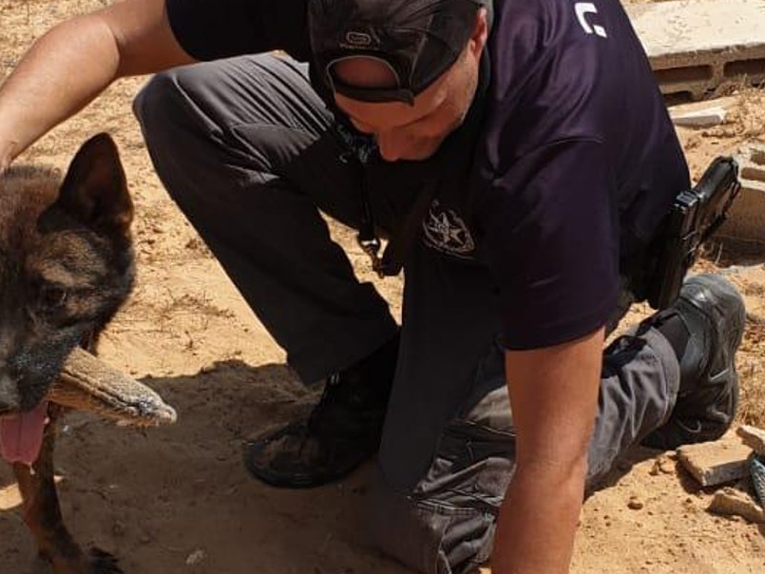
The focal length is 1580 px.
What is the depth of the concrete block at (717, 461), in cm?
418.0
